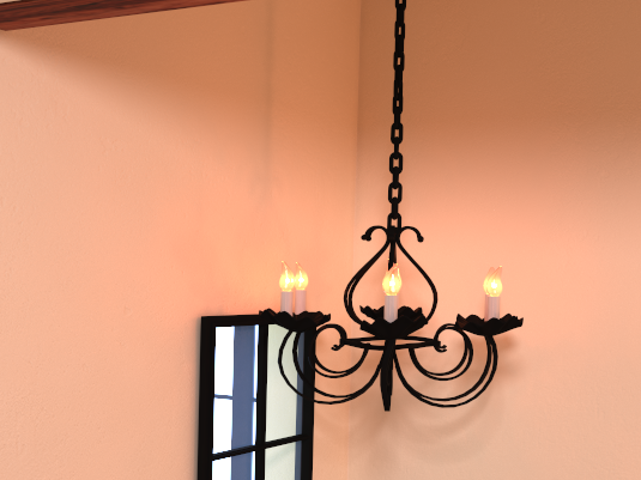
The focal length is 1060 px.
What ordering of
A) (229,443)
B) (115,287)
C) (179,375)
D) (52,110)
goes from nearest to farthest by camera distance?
(52,110)
(115,287)
(179,375)
(229,443)

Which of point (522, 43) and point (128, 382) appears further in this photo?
point (522, 43)

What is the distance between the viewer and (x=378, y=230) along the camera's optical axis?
113 inches

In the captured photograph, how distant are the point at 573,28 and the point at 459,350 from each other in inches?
33.6

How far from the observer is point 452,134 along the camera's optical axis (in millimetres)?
2760

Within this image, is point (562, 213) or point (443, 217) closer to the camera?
point (562, 213)

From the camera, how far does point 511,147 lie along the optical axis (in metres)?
2.67

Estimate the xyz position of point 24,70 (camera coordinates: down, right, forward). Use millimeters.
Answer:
(-299, -521, 1932)

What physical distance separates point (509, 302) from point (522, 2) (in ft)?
2.47

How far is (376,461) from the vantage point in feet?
9.33

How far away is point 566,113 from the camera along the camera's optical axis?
2.60m

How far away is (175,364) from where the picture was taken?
2.27 metres

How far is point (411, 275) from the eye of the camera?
2.80 meters

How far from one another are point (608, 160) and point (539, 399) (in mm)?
608

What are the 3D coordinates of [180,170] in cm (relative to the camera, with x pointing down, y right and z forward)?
(-15, -30, 229)

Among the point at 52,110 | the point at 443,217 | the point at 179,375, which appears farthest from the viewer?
the point at 443,217

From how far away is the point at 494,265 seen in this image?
2.68 meters

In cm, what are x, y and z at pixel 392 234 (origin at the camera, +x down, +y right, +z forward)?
(-1, 16, 228)

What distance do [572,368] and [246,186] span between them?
2.96 ft

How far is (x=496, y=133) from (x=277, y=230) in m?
0.61

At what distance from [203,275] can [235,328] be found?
167 millimetres

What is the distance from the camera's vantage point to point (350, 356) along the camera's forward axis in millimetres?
2889

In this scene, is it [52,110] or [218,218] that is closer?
[52,110]
